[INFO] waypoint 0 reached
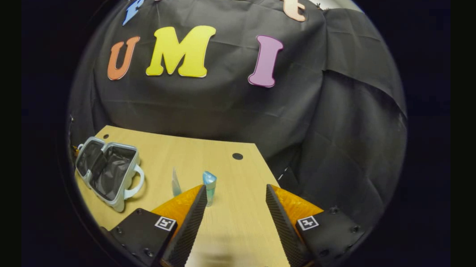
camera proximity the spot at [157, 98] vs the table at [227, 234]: the table at [227, 234]
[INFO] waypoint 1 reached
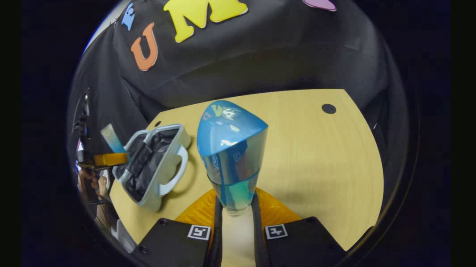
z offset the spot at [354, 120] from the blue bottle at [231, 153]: 0.25m
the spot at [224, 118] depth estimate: 0.07m
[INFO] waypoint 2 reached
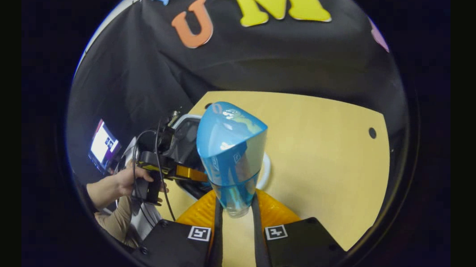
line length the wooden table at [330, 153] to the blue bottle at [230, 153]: 0.42m
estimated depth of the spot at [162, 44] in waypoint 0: 0.52m
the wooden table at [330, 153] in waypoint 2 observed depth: 0.37m
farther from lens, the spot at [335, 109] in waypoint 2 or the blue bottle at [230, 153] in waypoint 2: the spot at [335, 109] in waypoint 2
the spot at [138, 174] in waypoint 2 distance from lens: 0.25m
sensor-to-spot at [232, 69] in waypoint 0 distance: 0.63m
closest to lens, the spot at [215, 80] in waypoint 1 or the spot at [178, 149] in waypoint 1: the spot at [178, 149] in waypoint 1
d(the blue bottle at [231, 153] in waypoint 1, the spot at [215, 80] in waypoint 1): 0.63m
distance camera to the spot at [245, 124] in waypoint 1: 0.06m
